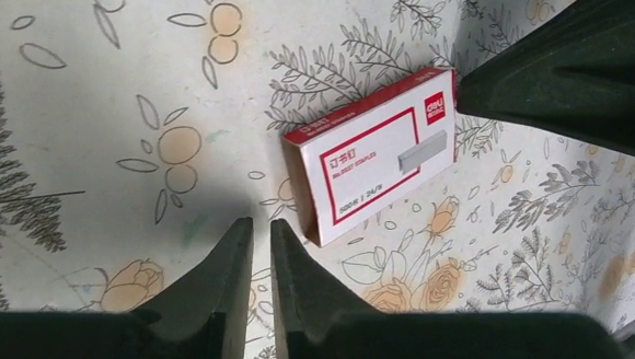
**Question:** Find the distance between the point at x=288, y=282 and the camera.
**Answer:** Estimated at 9.3 centimeters.

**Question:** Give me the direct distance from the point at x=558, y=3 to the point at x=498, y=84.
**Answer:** Looks like 7.8 centimeters.

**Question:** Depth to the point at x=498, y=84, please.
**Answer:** 17.9 centimeters.

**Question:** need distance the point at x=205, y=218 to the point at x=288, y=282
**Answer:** Somewhere around 5.5 centimeters.

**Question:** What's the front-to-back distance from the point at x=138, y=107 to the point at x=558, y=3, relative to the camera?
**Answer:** Roughly 10.7 centimeters.

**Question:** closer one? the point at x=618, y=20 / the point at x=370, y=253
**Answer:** The point at x=618, y=20 is closer to the camera.

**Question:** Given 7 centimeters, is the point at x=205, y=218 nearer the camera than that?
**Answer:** No.

